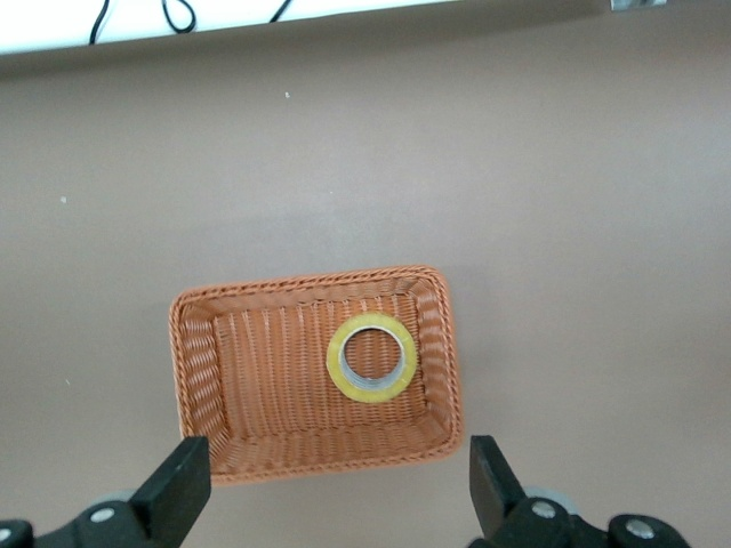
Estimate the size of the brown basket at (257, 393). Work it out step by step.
Actual span ≈ 34.0 cm
Opposite edges: (177, 390), (454, 359)
Apparent span = √((454 - 177)² + (390 - 359)²) = 279 px
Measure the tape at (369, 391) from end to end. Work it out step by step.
Actual span ≈ 11.2 cm
Opposite edges: (371, 313), (371, 402)
Apparent span = 402 - 313 = 89 px
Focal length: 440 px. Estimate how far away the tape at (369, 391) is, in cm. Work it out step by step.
Distance = focal length × actual span / apparent span = 440 × 11.2 / 89 = 55.4 cm
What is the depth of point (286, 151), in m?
0.60
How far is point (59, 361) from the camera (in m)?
0.59
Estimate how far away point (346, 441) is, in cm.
58.2
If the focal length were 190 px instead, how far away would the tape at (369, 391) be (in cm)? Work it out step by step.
Distance = focal length × actual span / apparent span = 190 × 11.2 / 89 = 23.9 cm
